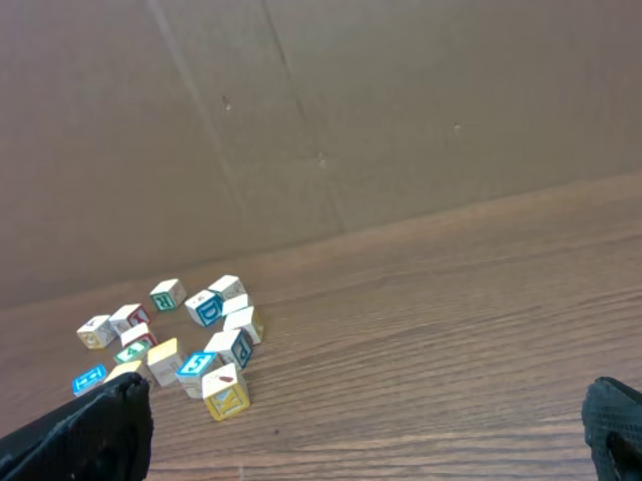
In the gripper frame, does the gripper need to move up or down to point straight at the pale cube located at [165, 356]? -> down
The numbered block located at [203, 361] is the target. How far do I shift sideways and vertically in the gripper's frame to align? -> left 6.4 in; down 7.9 in
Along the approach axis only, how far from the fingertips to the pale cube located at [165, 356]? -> 10.7 in
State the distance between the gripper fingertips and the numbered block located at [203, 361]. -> 14.1 in
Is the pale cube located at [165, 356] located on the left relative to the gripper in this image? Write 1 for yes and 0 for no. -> 1
